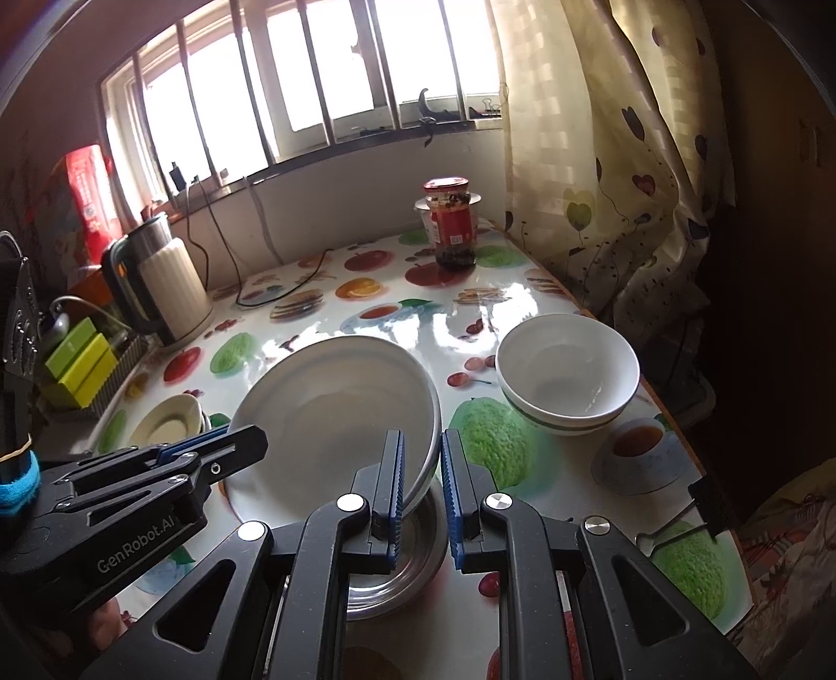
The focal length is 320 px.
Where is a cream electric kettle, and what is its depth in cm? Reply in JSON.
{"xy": [149, 272], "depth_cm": 38.8}
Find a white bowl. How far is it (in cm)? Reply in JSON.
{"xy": [564, 369], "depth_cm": 25.2}
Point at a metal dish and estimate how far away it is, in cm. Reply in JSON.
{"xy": [372, 596], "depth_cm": 15.4}
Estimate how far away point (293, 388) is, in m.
0.168
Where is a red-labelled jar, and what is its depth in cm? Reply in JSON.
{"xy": [448, 196], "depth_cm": 40.9}
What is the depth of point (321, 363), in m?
0.170
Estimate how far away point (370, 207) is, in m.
0.634
